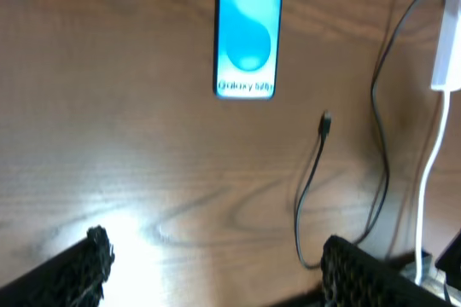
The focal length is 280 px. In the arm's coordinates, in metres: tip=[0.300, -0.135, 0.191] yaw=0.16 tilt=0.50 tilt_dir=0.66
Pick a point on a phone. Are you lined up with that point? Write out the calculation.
Phone: at (247, 29)
Where the gripper would land: (127, 145)
Gap right in the picture ≈ 0.125 m
Gap up in the picture ≈ 0.116 m
Picture right, in the arm's axes = (cos(yaw), sin(yaw)) = (cos(0.16), sin(0.16)) = (0.987, 0.159)
Picture up, in the arm's axes = (-sin(yaw), cos(yaw)) = (-0.159, 0.987)
Move = gap right × picture right + gap up × picture up = 0.125 × (0.987, 0.159) + 0.116 × (-0.159, 0.987) = (0.105, 0.134) m
Target = tip + move = (0.300, -0.135) + (0.105, 0.134) = (0.405, -0.001) m
Distance to move = √(0.105² + 0.134²) = 0.170 m
Lined up (within 0.02 m)? 0.170 ≥ 0.02, so no
